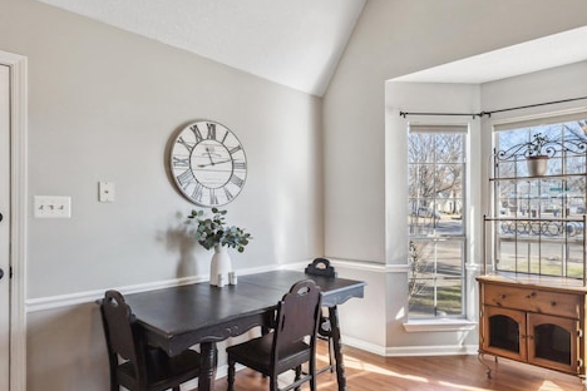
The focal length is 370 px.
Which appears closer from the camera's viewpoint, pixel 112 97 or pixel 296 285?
pixel 296 285

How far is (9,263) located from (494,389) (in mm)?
3074

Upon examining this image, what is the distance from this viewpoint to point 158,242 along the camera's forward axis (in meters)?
2.57

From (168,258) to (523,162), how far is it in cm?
285

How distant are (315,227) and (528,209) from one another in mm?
1853

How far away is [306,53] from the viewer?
324 cm

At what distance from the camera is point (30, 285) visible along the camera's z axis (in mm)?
2120

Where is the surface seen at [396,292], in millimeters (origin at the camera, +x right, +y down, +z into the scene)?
(909, 849, 3151)

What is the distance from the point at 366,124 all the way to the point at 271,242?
1.33 meters

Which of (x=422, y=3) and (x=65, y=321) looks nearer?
(x=65, y=321)

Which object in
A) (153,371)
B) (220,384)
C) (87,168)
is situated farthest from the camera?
(220,384)

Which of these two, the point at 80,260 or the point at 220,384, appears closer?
the point at 80,260

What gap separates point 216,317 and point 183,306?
12.4 inches

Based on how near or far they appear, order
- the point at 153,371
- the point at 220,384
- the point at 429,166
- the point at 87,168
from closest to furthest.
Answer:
the point at 153,371, the point at 87,168, the point at 220,384, the point at 429,166

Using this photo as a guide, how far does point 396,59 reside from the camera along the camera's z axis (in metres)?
3.08

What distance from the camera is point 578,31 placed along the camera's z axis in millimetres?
2187

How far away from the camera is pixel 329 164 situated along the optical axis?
142 inches

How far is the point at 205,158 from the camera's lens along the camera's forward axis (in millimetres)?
2785

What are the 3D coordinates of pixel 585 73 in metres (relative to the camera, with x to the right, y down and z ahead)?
(2.18, -0.91, 2.63)

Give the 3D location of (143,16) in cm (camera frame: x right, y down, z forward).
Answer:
(-92, -111, 247)

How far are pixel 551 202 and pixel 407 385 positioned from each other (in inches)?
71.7

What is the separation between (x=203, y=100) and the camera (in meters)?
2.83

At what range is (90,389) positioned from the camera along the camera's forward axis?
2.28 m
